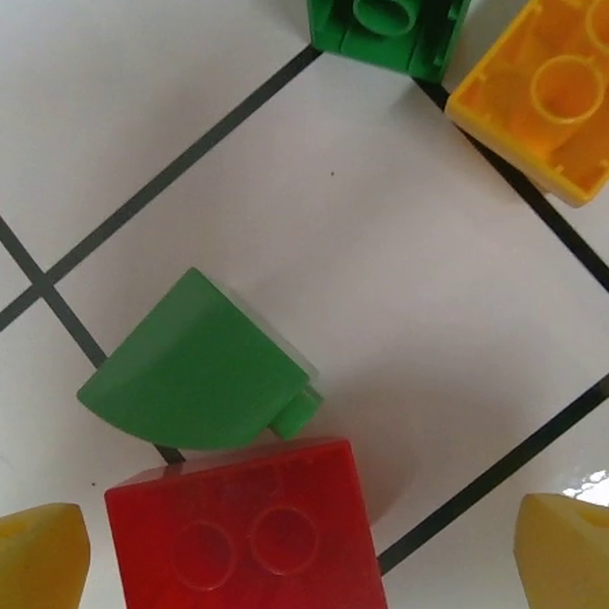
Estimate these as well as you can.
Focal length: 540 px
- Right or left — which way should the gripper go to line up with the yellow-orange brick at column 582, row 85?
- right
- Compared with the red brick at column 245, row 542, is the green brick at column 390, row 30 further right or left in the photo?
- right
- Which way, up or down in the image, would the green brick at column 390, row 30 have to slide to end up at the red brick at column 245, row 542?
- down
